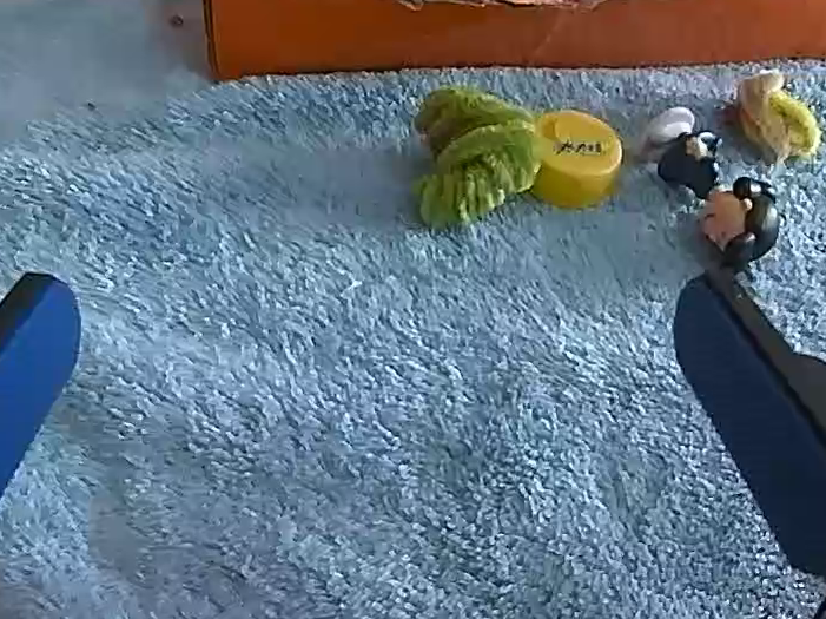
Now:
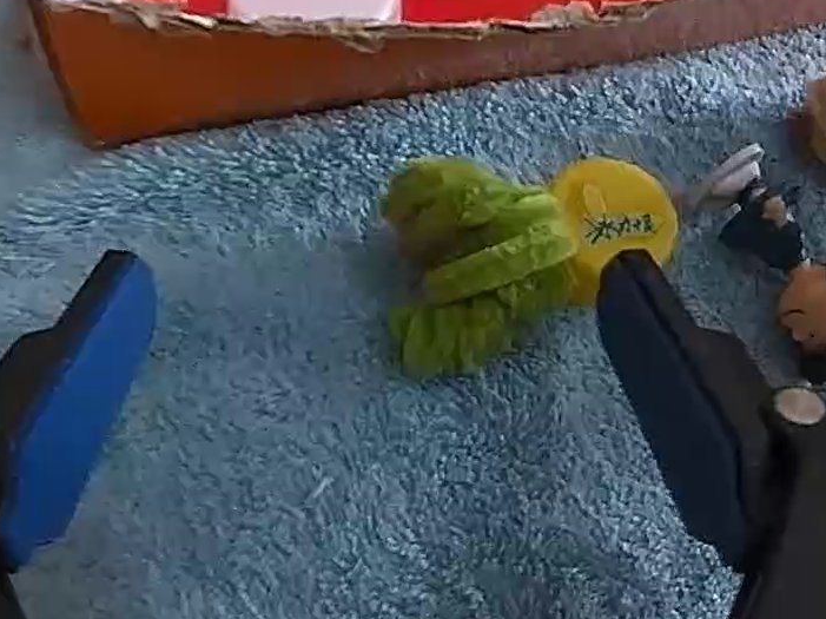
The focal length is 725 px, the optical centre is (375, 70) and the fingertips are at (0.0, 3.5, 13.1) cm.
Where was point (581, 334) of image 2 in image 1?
[548, 222]
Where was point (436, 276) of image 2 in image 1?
[445, 151]
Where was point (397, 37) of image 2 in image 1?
[433, 0]
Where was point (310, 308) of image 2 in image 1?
[361, 183]
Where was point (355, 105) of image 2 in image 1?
[405, 68]
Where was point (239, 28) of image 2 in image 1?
out of view
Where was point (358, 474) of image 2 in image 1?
[380, 281]
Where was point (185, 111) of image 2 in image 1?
[290, 56]
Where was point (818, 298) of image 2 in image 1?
[725, 206]
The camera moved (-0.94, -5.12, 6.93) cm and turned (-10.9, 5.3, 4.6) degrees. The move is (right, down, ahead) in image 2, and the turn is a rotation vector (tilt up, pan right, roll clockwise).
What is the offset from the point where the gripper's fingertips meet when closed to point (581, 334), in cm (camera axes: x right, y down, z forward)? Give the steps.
Match in image 1: (548, 222)
Lens distortion: large, but it mostly cancels out here
Corrected for the turn = (548, 222) rotated by (10.9, -5.3, -4.6) degrees = (481, 69)
Disparity in y = 69 − 334 = -265 px
Pixels from centre = 69 − 70 = -1 px
Depth = (focal length × move down − pixels from centre × move ahead) / disparity = (725 × (-5.12) − (-1) × 6.93) / (-265) = (-3712 − (-6.93)) / (-265) = -3705.07 / (-265) = 14.0 cm
Right of the camera ≈ 4.3 cm
Down from the camera ≈ 5.5 cm
Offset = (right, down, depth) − fingertips = (4.3, 5.5, 14.0) − (0.0, 3.5, 13.1) = (4.3, 2.0, 0.9) cm
Would the fingertips close on that exact spot? no
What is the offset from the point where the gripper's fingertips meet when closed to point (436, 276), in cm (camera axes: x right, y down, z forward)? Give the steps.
Match in image 1: (445, 151)
Lens distortion: small
Corrected for the turn = (445, 151) rotated by (10.9, -5.3, -4.6) degrees = (378, 9)
Disparity in y = 9 − 276 = -267 px
Pixels from centre = 9 − 70 = -61 px
Depth = (focal length × move down − pixels from centre × move ahead) / disparity = (725 × (-5.12) − (-61) × 6.93) / (-267) = (-3712 − (-422.73)) / (-267) = -3289.27 / (-267) = 12.3 cm
Right of the camera = (x − centre x) × depth / focal length = (436 − 375) × 12.3 / 725 = 1.0 cm
Down from the camera = (y − centre y) × depth / focal length = (276 − 70) × 12.3 / 725 = 3.5 cm
Offset = (right, down, depth) − fingertips = (1.0, 3.5, 12.3) − (0.0, 3.5, 13.1) = (1.0, 0.0, -0.8) cm
Would the fingertips close on that exact spot? yes
